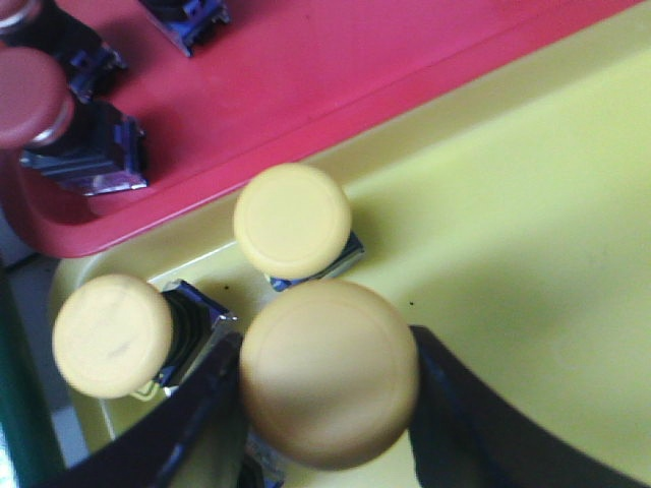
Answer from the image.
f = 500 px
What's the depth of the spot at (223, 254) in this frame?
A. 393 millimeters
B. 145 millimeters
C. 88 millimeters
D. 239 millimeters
D. 239 millimeters
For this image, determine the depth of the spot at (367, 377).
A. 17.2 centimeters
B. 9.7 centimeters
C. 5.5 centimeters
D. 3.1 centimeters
B. 9.7 centimeters
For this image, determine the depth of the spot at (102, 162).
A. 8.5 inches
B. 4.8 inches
A. 8.5 inches
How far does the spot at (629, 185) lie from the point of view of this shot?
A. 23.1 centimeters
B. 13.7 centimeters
A. 23.1 centimeters
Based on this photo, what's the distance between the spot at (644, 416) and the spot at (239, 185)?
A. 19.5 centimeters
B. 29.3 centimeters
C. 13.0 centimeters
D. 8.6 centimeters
A. 19.5 centimeters
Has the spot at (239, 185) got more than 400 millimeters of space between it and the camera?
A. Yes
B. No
B. No
